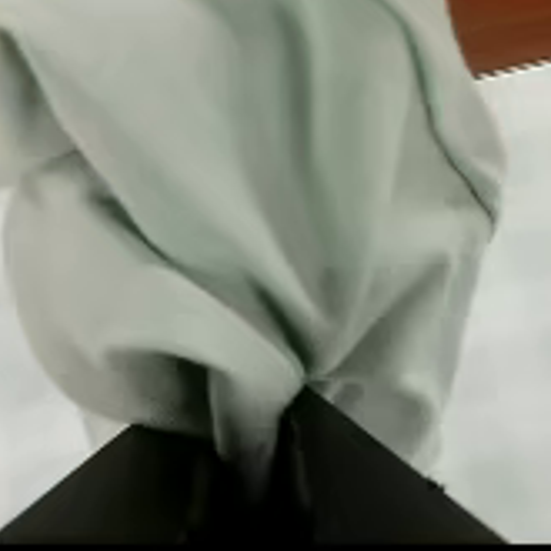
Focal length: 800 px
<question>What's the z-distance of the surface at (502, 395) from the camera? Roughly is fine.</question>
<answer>58cm</answer>
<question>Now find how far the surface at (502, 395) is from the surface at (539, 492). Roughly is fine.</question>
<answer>7cm</answer>
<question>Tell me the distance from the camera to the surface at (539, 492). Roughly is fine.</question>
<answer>56cm</answer>
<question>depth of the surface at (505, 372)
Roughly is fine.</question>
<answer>58cm</answer>
